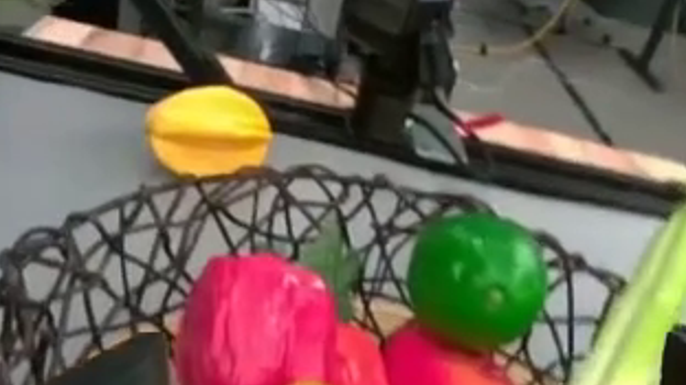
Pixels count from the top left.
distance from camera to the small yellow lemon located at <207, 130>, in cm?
Roughly 53.9 cm
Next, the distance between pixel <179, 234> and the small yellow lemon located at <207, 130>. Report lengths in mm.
Roughly 195 mm
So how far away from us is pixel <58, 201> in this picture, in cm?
Roughly 49.0 cm
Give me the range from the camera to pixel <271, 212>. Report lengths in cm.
Roughly 38.5 cm
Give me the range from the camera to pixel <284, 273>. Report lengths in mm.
Roughly 326 mm
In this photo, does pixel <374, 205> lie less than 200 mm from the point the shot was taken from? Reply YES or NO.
NO
